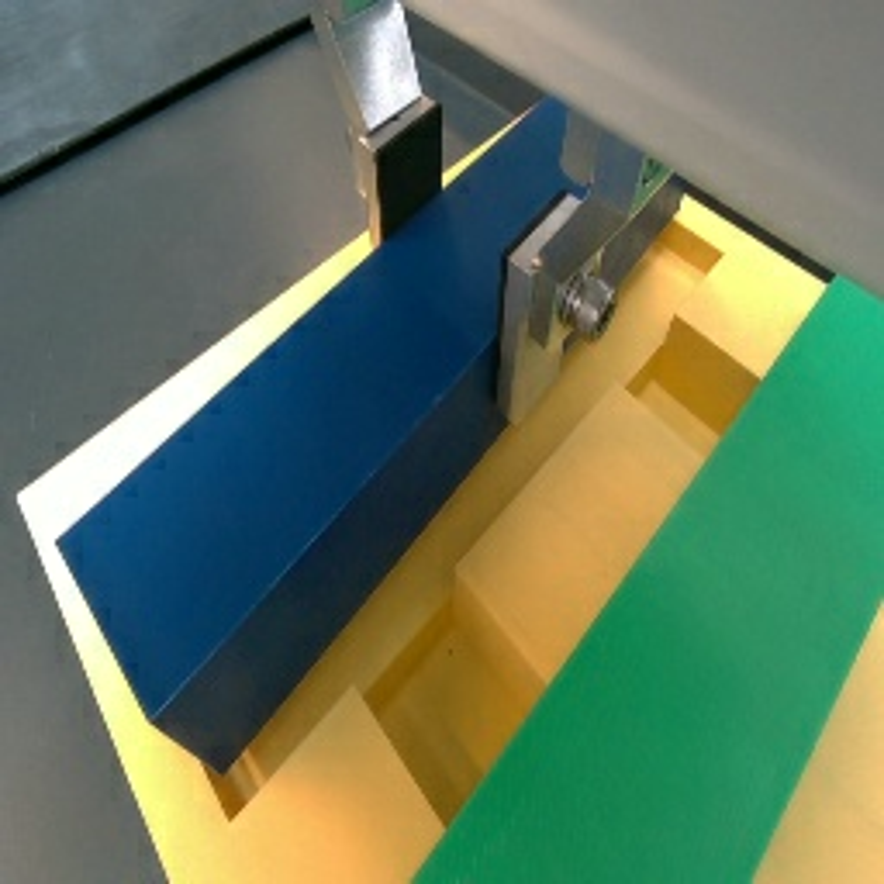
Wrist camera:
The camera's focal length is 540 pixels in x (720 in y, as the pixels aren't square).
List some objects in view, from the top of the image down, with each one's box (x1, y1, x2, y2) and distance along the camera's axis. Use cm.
yellow tray: [21, 200, 884, 884], 14.8 cm
green rectangular block: [418, 280, 884, 884], 9.3 cm

